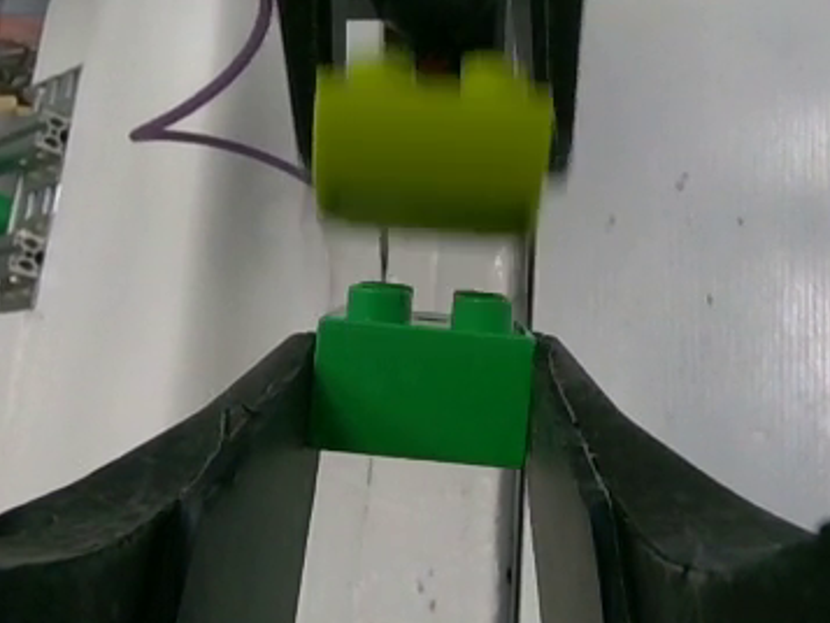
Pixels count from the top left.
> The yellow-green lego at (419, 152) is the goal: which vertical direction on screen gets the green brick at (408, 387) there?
up
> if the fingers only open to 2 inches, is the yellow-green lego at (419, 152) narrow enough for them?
yes
